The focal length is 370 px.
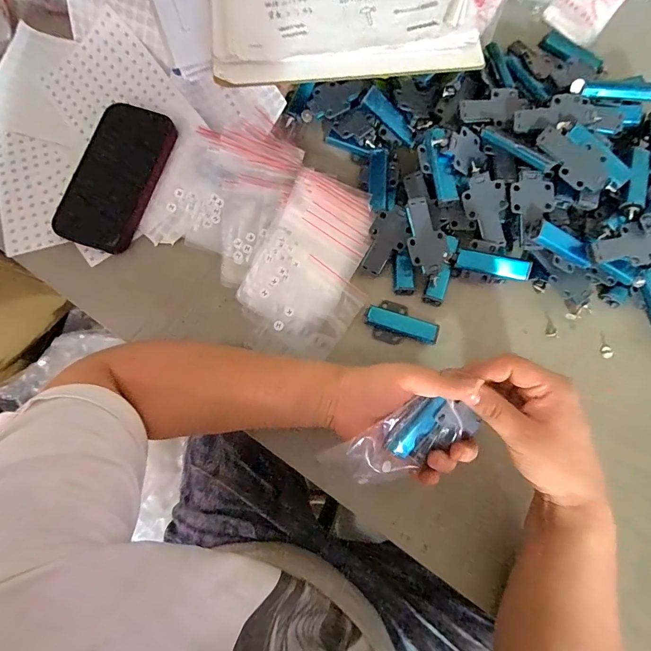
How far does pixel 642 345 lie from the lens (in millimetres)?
393

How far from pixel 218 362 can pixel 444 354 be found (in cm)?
22.7

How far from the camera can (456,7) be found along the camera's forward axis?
0.309 meters

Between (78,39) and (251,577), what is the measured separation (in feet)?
1.917

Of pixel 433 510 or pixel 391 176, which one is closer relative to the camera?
pixel 433 510

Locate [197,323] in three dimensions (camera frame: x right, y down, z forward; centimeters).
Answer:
(-13.1, -0.2, 37.7)

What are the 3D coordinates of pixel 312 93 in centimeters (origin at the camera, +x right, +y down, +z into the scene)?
(-1.4, -26.2, 41.5)

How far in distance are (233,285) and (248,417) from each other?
0.469 feet

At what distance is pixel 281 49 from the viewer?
0.305 meters

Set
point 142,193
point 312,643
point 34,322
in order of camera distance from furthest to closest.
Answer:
point 34,322
point 142,193
point 312,643

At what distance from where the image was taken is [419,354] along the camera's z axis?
15.26 inches

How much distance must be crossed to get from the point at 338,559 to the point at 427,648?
147 mm

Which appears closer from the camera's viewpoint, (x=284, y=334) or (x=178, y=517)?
(x=284, y=334)

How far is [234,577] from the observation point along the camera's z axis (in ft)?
0.871

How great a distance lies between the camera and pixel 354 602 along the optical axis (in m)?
0.416

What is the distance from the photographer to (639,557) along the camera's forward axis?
0.364 metres

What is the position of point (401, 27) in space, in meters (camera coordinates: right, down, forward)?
(0.064, -0.252, 0.310)

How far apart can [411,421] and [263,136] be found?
13.56 inches

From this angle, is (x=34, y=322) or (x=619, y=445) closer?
(x=619, y=445)

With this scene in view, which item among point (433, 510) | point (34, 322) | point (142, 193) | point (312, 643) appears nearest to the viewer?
point (312, 643)

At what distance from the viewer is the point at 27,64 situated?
41.9 centimetres

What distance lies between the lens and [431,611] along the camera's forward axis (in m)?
0.479

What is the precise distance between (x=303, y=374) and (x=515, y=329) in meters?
0.238
